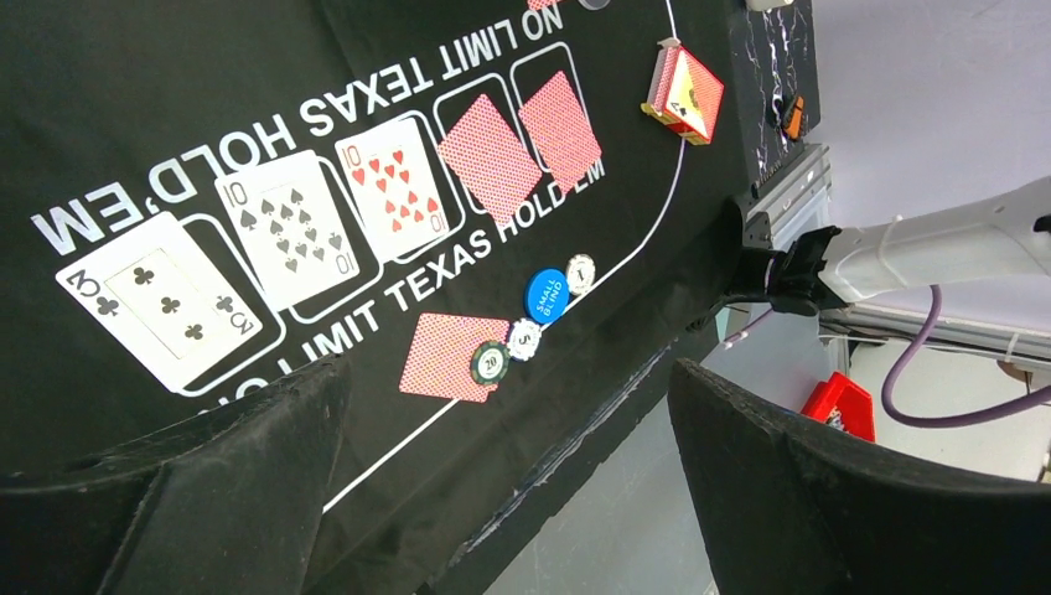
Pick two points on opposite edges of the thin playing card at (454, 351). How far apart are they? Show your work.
Actual size ~ 6.9 cm
Endpoints: (448, 398), (459, 316)
Size in pixels = sqrt((459 - 448)**2 + (398 - 316)**2) = 83 px
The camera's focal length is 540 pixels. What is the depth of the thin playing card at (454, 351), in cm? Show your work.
Distance = focal length * actual size / size in pixels = 540 * 6.9 / 83 = 44.9 cm
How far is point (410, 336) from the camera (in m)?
0.409
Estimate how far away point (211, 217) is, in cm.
31.0
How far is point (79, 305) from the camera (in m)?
0.278
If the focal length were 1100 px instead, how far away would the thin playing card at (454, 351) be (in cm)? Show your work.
Distance = focal length * actual size / size in pixels = 1100 * 6.9 / 83 = 91.4 cm
